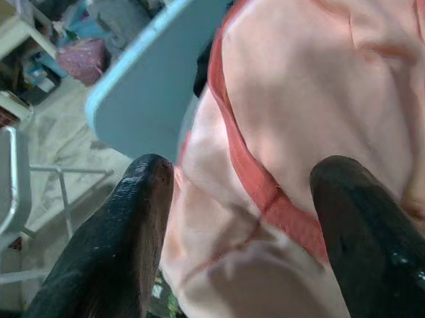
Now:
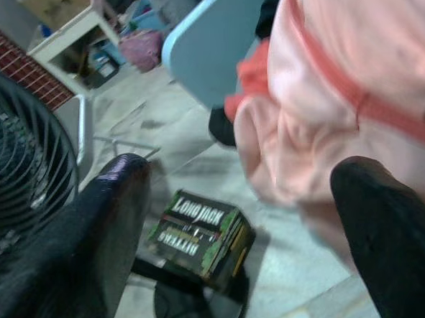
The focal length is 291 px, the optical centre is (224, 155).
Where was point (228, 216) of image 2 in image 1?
hidden
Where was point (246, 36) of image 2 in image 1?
[183, 87]
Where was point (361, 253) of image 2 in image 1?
on the gripper
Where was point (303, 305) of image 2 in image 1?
out of view
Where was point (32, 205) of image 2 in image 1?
out of view
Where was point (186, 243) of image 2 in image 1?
hidden
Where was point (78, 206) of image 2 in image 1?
on the gripper
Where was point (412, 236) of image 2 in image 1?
on the gripper
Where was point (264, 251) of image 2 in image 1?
hidden
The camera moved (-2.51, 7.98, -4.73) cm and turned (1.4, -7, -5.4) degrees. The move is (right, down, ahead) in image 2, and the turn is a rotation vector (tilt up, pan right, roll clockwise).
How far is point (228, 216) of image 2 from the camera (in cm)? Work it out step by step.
Same point in image 1: hidden, so can't triangulate
Depth by eye: about 72.8 cm
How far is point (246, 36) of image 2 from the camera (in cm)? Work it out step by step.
Same point in image 1: (183, 87)
Lens distortion: small
With the camera's turn undone = (183, 87) rotated by (-1.4, 7, 5.4) degrees = (225, 93)
Parallax in y = 93 - 36 = 57 px
Pixels from centre = 93 - 155 = -62 px
Depth = (focal length * move down - pixels from centre * move ahead) / parallax = (291 * 7.98 - (-62) * (-4.73)) / 57 = (2322.18 - 293.26) / 57 = 2028.92 / 57 = 35.6 cm
